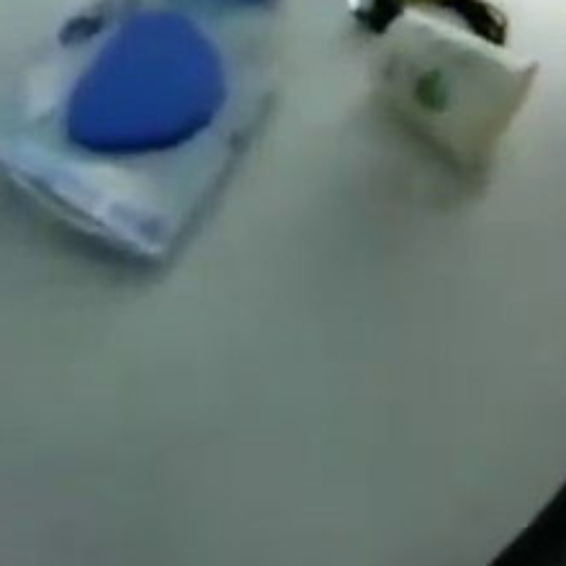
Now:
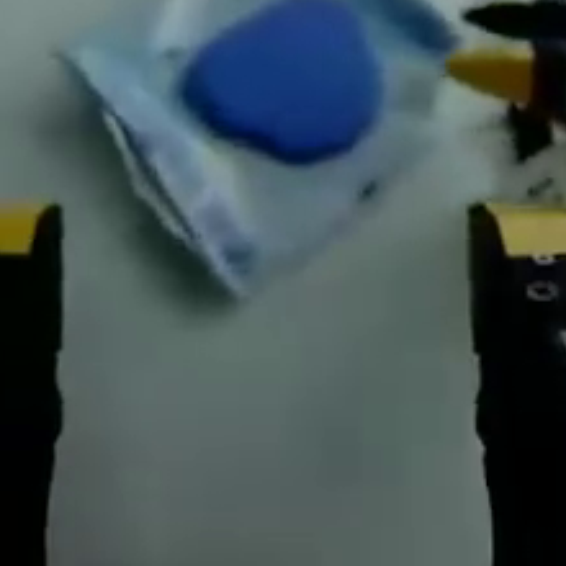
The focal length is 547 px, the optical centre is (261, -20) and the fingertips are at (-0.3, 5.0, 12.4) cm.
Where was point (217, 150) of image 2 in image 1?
[104, 164]
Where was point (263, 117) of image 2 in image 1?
[132, 124]
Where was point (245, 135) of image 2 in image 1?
[121, 143]
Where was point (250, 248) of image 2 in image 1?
[157, 218]
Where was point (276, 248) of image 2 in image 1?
[177, 211]
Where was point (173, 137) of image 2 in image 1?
[67, 169]
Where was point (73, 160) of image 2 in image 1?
out of view
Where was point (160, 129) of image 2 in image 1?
[54, 167]
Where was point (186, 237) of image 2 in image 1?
[101, 230]
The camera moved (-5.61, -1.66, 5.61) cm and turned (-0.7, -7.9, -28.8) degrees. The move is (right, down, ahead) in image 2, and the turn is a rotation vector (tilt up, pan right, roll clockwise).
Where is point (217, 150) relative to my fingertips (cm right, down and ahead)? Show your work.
Same point in image 1: (104, 164)
Lens distortion: too large to triangulate
Estimated depth ≈ 19.5 cm
Right of the camera ≈ -1.6 cm
Down from the camera ≈ 6.3 cm
From the fingertips = (right, down, depth) − fingertips = (-1.6, 6.3, 19.5) − (-0.3, 5.0, 12.4) = (-1.3, 1.3, 7.1) cm
Between the fingers? no
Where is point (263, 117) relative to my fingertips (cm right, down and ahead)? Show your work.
Same point in image 1: (132, 124)
Lens distortion: too large to triangulate
Estimated depth ≈ 21.3 cm
Right of the camera = (x − centre x) × depth / focal length = (263 − 261) × 21.3 / 547 = 0.1 cm
Down from the camera = (y − centre y) × depth / focal length = (117 − (-20)) × 21.3 / 547 = 5.3 cm
From the fingertips = (right, down, depth) − fingertips = (0.1, 5.3, 21.3) − (-0.3, 5.0, 12.4) = (0.4, 0.3, 8.9) cm
Between the fingers? no
